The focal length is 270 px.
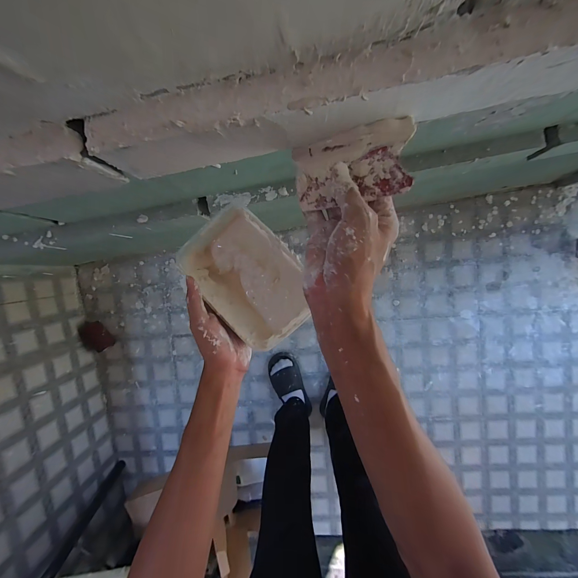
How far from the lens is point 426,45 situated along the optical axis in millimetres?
212

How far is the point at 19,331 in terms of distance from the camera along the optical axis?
83.8cm

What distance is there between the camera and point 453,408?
1.069m

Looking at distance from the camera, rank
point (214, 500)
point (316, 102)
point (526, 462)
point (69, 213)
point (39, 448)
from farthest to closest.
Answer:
point (526, 462), point (39, 448), point (69, 213), point (214, 500), point (316, 102)

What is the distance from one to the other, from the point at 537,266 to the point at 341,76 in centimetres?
115.4

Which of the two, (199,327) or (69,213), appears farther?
(69,213)

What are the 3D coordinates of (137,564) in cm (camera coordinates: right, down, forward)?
(-14.7, 26.6, 26.5)

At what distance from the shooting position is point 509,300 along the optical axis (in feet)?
3.349

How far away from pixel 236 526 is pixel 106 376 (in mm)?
762

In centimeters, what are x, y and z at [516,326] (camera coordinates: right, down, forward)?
(83.4, 13.6, 102.1)

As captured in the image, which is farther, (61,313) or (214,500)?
(61,313)

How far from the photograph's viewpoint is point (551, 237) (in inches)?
38.36

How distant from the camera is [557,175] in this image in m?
0.896

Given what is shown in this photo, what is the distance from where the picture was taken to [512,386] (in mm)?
1051

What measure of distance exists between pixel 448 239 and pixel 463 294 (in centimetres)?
21.3

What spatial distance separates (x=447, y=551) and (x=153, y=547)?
265 mm

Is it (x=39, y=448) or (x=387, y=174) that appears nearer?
(x=387, y=174)

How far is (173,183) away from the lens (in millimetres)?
450

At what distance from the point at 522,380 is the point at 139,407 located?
1491mm

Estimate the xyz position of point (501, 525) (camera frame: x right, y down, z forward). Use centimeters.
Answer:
(80.6, 89.6, 106.8)

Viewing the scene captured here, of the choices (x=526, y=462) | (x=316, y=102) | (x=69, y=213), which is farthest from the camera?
(x=526, y=462)

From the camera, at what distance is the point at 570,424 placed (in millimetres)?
1056

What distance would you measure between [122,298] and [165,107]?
1.028 metres
